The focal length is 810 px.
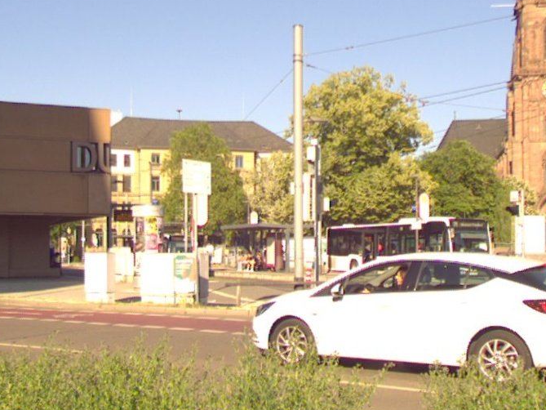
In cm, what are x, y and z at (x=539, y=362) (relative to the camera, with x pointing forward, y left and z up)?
(873, -282, -163)

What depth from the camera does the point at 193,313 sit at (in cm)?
1789

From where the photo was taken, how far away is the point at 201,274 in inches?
792

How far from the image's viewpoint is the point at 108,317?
17695 millimetres

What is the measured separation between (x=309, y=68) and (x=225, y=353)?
454 inches

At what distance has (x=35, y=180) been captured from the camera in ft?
115

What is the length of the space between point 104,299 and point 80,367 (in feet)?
37.7

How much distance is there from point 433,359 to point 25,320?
10.4 meters

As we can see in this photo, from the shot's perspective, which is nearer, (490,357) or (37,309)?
(490,357)

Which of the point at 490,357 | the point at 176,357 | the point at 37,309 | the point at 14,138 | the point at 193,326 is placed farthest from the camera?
the point at 14,138

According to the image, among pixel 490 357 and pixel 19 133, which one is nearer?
pixel 490 357

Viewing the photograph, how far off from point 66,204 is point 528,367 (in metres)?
29.3

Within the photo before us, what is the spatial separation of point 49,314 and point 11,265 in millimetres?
20646

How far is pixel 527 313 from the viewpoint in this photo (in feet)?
28.8

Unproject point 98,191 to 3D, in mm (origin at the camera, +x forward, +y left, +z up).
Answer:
(36075, 7857, 586)

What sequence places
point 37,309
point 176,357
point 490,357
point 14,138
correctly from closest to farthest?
point 490,357, point 176,357, point 37,309, point 14,138

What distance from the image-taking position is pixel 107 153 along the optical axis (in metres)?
36.7

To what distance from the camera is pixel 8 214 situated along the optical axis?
34.4 m

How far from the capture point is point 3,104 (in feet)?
113

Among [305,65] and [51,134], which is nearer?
[305,65]

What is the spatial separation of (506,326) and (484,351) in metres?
0.37

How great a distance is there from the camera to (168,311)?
1815 cm

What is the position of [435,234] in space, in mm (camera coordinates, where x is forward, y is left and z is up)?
(39589, -7773, -1408)
